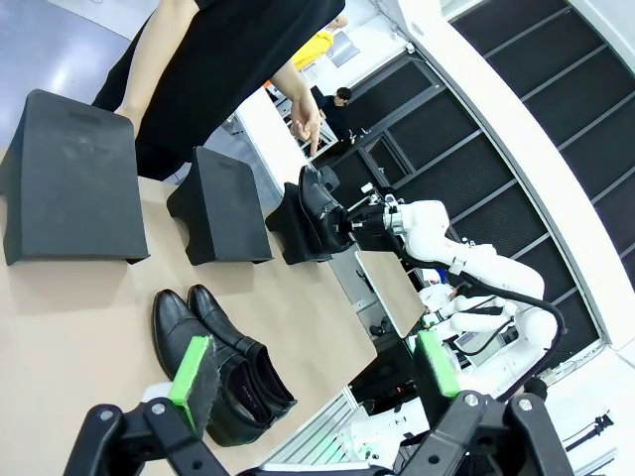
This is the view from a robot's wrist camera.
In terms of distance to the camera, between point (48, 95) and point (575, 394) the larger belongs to point (575, 394).
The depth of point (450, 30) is 400 cm.
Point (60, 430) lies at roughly 30 cm from the camera.
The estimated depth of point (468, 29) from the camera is 384 cm.
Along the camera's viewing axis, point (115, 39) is 213 cm out.
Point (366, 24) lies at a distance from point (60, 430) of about 537 cm.
